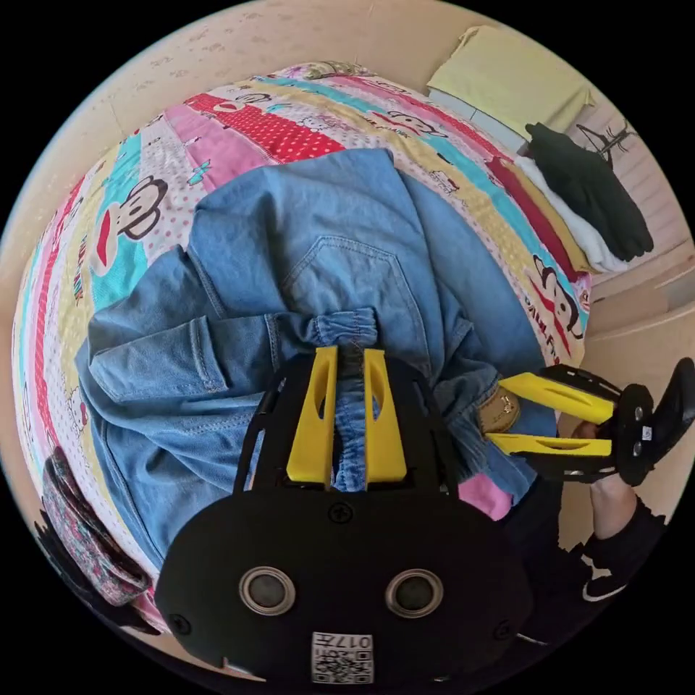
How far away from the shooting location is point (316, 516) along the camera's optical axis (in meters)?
0.045

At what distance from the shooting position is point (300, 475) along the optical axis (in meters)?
0.061

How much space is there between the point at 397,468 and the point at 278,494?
0.040 metres

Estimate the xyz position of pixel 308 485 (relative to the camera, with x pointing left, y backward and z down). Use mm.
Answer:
(14, -60, 44)

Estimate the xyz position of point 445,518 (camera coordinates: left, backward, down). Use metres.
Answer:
(-0.027, -0.043, 0.046)

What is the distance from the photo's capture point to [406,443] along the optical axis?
0.072 m

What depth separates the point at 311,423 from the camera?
78 mm

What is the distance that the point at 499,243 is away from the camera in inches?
9.48

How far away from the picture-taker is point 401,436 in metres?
0.074

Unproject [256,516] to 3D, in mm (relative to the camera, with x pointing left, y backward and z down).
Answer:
(26, -43, 45)

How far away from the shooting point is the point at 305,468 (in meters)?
0.063

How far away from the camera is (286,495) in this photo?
0.049 meters

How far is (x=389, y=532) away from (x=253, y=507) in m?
0.038

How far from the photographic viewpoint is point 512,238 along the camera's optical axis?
0.255 meters
